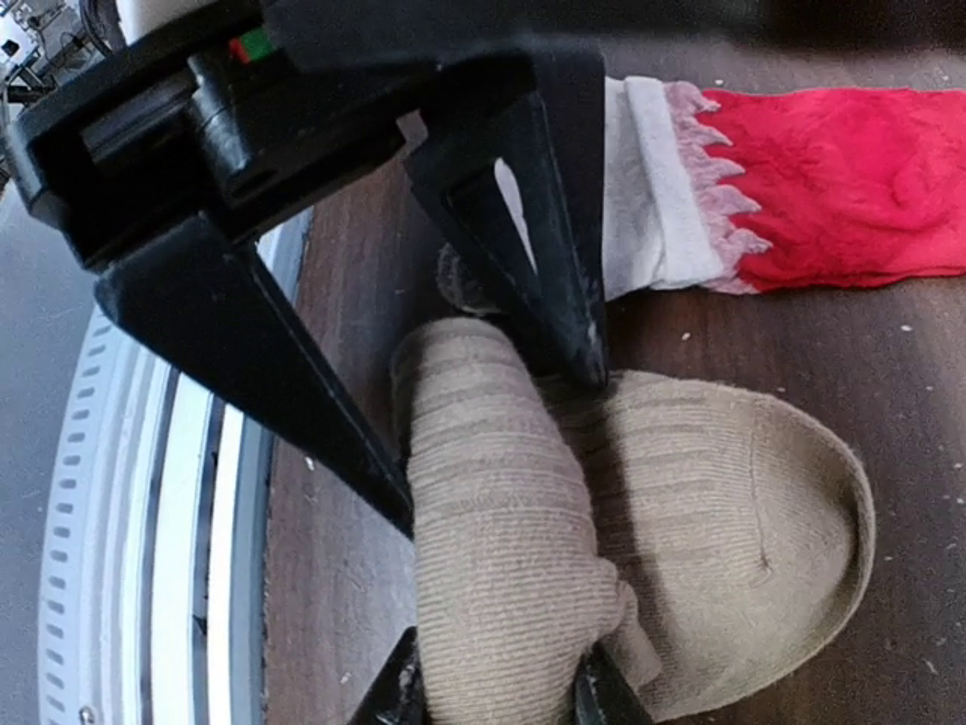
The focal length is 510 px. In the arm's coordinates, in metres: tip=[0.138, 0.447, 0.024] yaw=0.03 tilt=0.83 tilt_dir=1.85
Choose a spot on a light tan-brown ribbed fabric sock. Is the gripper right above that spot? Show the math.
Light tan-brown ribbed fabric sock: at (518, 592)
Spot straight below the gripper: (497, 633)
Error right in the picture ≈ 0.011 m
Error up in the picture ≈ 0.011 m
Picture right, in the arm's axes = (cos(yaw), sin(yaw)) = (cos(0.03), sin(0.03)) = (1.000, 0.030)
Picture up, in the arm's axes = (-sin(yaw), cos(yaw)) = (-0.030, 1.000)
Move = error right × picture right + error up × picture up = 0.011 × (1.000, 0.030) + 0.011 × (-0.030, 1.000) = (0.011, 0.011) m
Goal = tip + move = (0.138, 0.447) + (0.011, 0.011) = (0.149, 0.458) m
Length of the move = √(0.011² + 0.011²) = 0.016 m
Lined up (within 0.02 m)? 0.016 < 0.02, so yes
